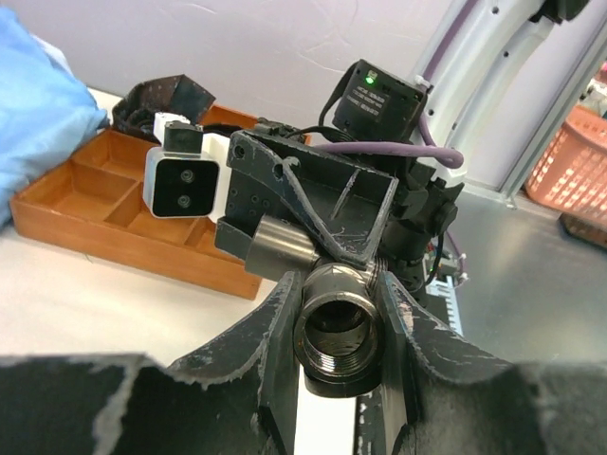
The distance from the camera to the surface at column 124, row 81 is 81.1 centimeters.
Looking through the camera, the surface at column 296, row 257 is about 18.3 centimeters away.
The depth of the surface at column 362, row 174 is 22.8 centimeters.
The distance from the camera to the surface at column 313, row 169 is 23.5 centimeters.
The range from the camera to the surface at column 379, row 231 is 19.1 centimeters.
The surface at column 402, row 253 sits 54.4 centimeters from the camera.
